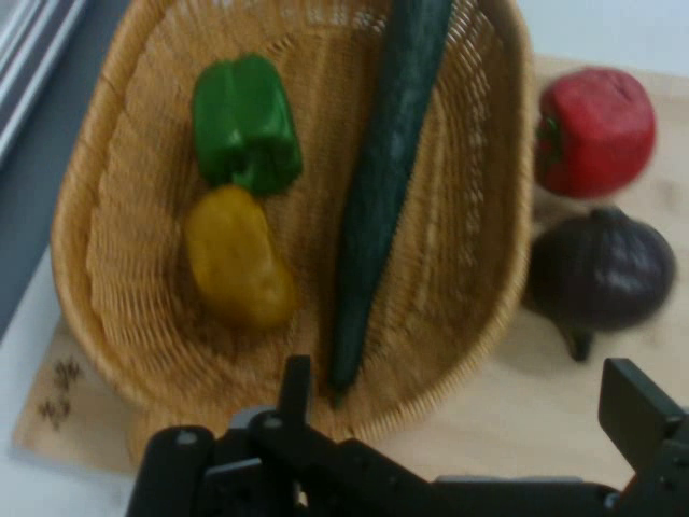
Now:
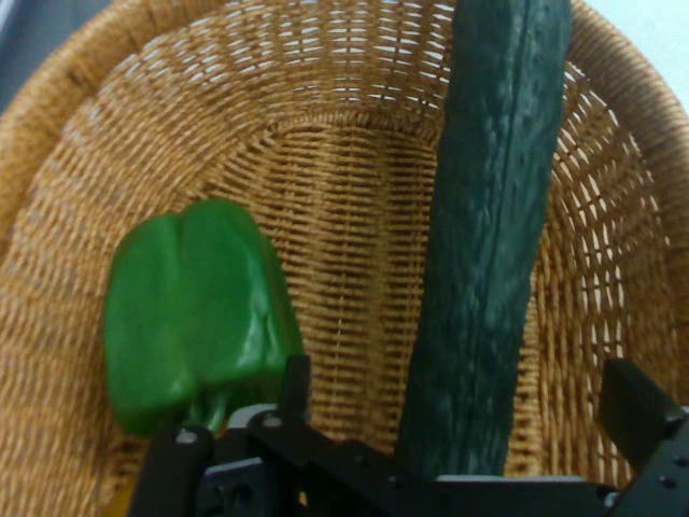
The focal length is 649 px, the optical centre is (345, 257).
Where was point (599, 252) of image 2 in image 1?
[479, 108]
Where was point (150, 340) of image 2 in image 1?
[218, 117]
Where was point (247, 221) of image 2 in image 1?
[273, 70]
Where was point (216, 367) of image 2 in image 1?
[254, 131]
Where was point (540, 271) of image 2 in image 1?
[448, 125]
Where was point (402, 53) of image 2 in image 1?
out of view
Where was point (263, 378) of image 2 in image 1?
[279, 142]
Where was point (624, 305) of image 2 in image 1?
[488, 132]
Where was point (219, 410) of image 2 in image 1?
[253, 158]
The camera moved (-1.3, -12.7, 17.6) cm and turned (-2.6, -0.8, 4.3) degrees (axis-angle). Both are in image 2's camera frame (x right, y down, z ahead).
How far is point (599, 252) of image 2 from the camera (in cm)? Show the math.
Same point in image 1: (479, 108)
Lens distortion: small
Without the rotation = (479, 108) rotated by (2.6, 0.8, -4.3) degrees = (477, 66)
Shift in y = 66 - 252 = -186 px
Pixels from centre = 66 - 257 = -191 px
Depth = (focal length · move down - pixels from centre · move ahead) / shift = (649 · (-12.7) - (-191) · 17.6) / (-186) = (-8242.3 - (-3361.6)) / (-186) = -4880.7 / (-186) = 26.2 cm
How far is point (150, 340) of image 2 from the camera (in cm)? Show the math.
Same point in image 1: (218, 117)
Lens distortion: small
Without the rotation = (218, 117) rotated by (2.6, 0.8, -4.3) degrees = (215, 96)
Shift in y = 96 - 340 = -244 px
Pixels from centre = 96 - 257 = -161 px
Depth = (focal length · move down - pixels from centre · move ahead) / shift = (649 · (-12.7) - (-161) · 17.6) / (-244) = (-8242.3 - (-2833.6)) / (-244) = -5408.7 / (-244) = 22.2 cm
